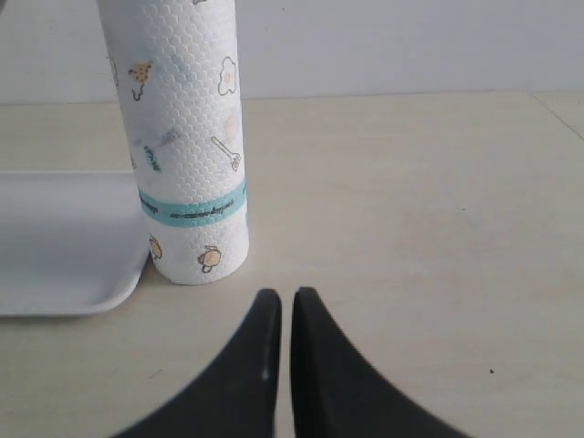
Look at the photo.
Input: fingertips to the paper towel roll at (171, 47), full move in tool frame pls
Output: 67 millimetres left, 63 millimetres up, 177 millimetres forward
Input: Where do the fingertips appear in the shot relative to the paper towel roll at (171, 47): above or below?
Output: below
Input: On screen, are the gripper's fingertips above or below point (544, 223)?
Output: below
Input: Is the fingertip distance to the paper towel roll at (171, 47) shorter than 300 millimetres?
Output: yes
